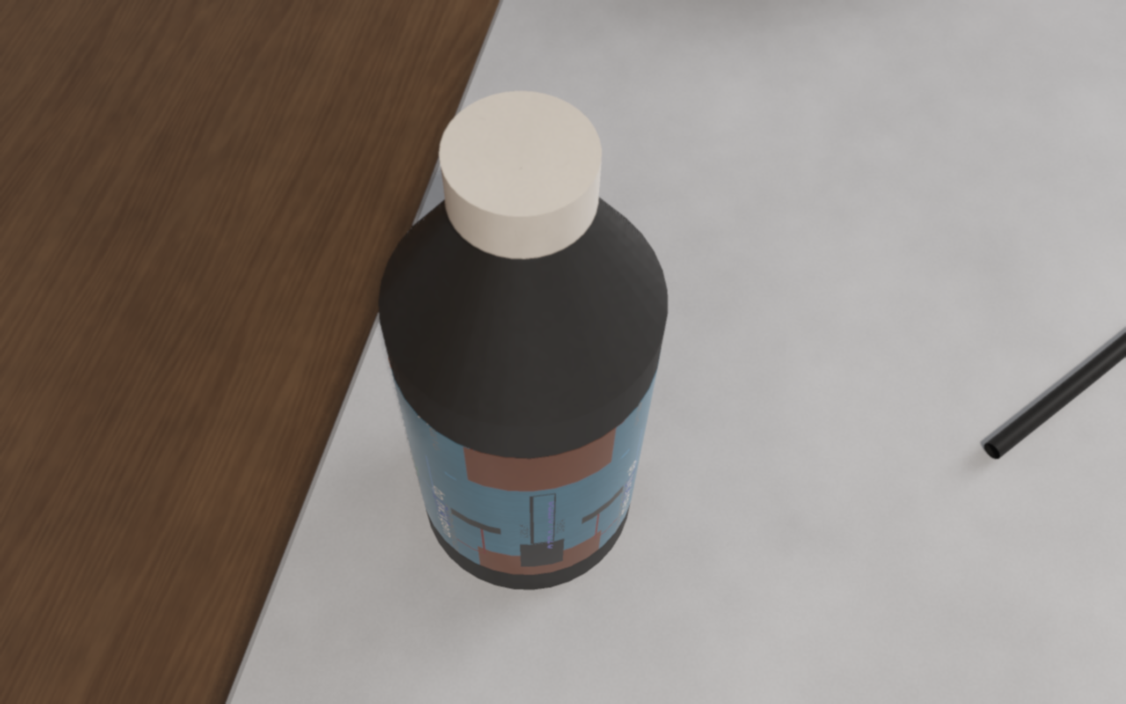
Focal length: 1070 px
The bottle at [524, 345] is at a depth of 214 mm.
The actual distance between pixel [580, 502] and the bottle at [524, 345] is close to 69 mm.
Seen from the camera, pixel [237, 157] lies at a depth of 1178 mm.
The straight-line distance between pixel [474, 443] and pixel [237, 157] is 1030 mm.
Straight-line distance, pixel [829, 613] to pixel [777, 151]: 179 mm.
